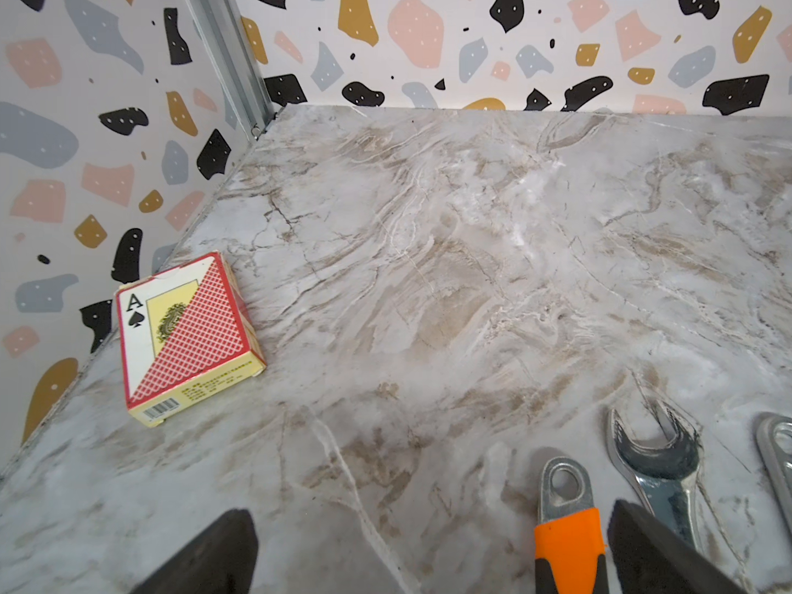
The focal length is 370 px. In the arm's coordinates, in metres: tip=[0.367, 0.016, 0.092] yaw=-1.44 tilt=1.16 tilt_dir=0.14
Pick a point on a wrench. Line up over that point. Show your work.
Wrench: at (660, 470)
Where the gripper would land: (439, 569)
Offset right in the picture ≈ 0.103 m
Offset up in the picture ≈ 0.034 m
Picture right, in the arm's axes = (cos(yaw), sin(yaw)) = (cos(-1.44), sin(-1.44)) = (0.130, -0.991)
Picture up, in the arm's axes = (-sin(yaw), cos(yaw)) = (0.991, 0.130)
Move = offset right × picture right + offset up × picture up = 0.103 × (0.130, -0.991) + 0.034 × (0.991, 0.130) = (0.047, -0.098) m
Goal = tip + move = (0.367, 0.016) + (0.047, -0.098) = (0.414, -0.082) m
Length of the move = √(0.047² + (-0.098)²) = 0.109 m
Lined up before moving (within 0.02 m)? 0.109 ≥ 0.02, so no
